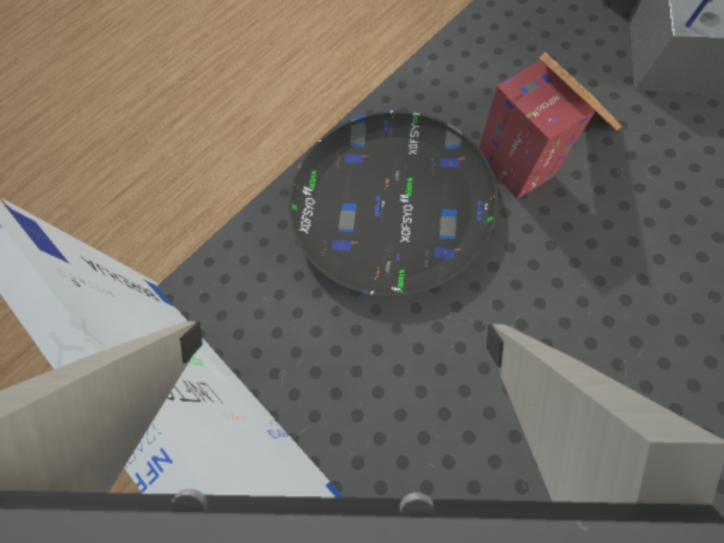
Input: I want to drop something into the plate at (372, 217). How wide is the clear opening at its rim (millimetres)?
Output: 196
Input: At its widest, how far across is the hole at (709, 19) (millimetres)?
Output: 18
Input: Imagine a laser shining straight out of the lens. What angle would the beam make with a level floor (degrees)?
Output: 70
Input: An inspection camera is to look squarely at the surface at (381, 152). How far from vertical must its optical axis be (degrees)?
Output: 0
